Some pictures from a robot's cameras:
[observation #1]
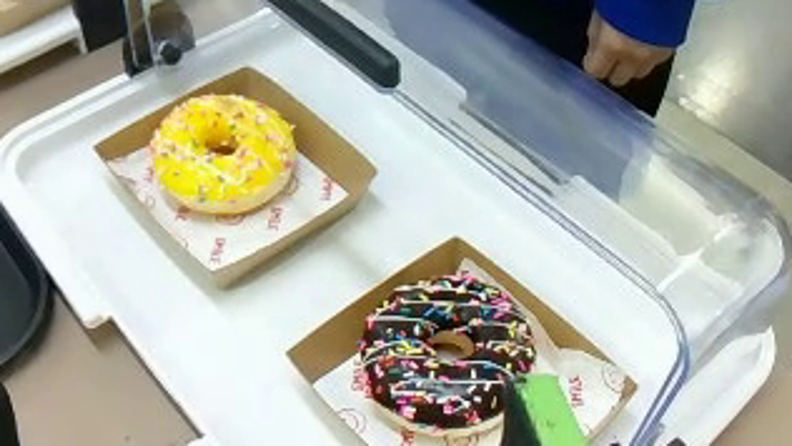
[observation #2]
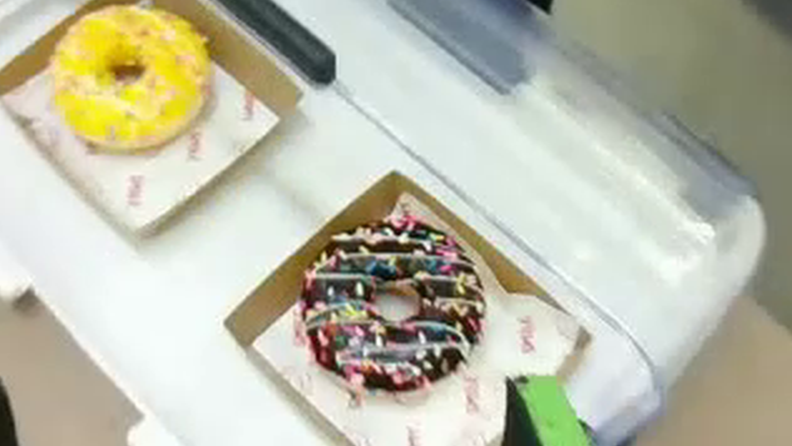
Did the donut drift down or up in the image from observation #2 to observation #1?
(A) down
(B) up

B

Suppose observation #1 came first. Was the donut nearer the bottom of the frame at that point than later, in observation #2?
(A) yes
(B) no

B

